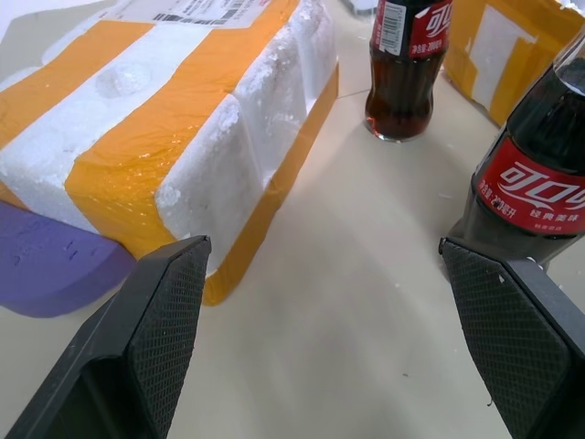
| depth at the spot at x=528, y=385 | 6cm |
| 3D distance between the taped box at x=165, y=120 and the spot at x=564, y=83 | 17cm |
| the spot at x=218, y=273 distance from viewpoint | 21cm |
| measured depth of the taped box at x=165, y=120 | 18cm |
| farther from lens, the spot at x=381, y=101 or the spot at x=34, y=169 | the spot at x=381, y=101 |
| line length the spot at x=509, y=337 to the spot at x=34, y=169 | 21cm |
